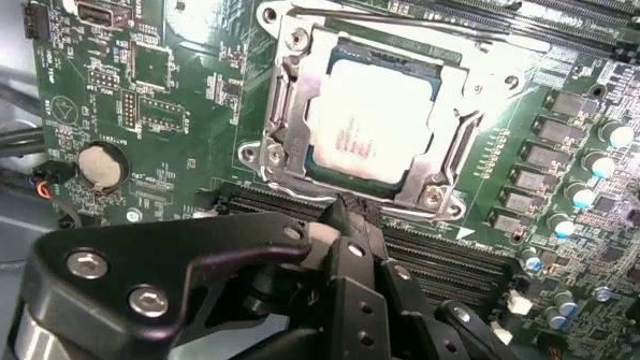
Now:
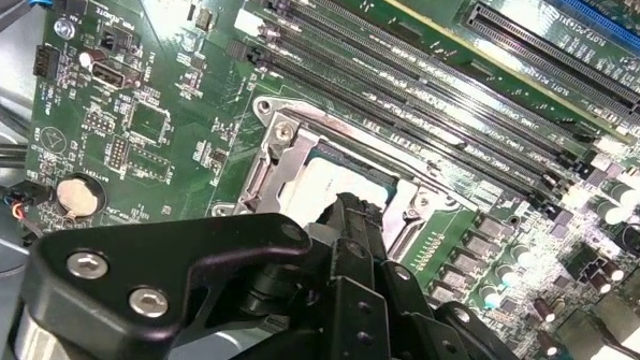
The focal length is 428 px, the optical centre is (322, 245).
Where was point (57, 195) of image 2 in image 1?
[80, 169]
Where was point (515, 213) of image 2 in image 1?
[598, 81]
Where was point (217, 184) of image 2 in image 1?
[237, 121]
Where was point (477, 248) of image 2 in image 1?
[554, 135]
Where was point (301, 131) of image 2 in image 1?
[316, 33]
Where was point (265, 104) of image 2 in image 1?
[271, 12]
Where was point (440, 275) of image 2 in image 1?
[512, 180]
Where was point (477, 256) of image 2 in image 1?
[555, 147]
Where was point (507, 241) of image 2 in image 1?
[592, 121]
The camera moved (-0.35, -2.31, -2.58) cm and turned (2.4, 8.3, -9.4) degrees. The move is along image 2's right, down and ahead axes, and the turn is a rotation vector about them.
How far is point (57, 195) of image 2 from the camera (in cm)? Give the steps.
Match in image 1: (80, 169)
Lens distortion: small
With the camera's turn undone = (80, 169) rotated by (-2.4, -8.3, 9.4) degrees = (10, 134)
Shift in y = 134 − 195 = -61 px
Pixels from centre = 134 − 245 = -111 px
Depth = (focal length × move down − pixels from centre × move ahead) ÷ shift = (428 × (-2.31) − (-111) × (-2.58)) ÷ (-61) = (-988.68 − 286.38) ÷ (-61) = -1275.06 ÷ (-61) = 20.9 cm
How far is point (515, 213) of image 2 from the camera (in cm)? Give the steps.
Match in image 1: (598, 81)
Lens distortion: small
With the camera's turn undone = (598, 81) rotated by (-2.4, -8.3, 9.4) degrees = (534, 151)
Shift in y = 151 − 213 = -62 px
Pixels from centre = 151 − 245 = -94 px
Depth = (focal length × move down − pixels from centre × move ahead) ÷ shift = (428 × (-2.31) − (-94) × (-2.58)) ÷ (-62) = (-988.68 − 242.52) ÷ (-62) = -1231.2 ÷ (-62) = 19.9 cm
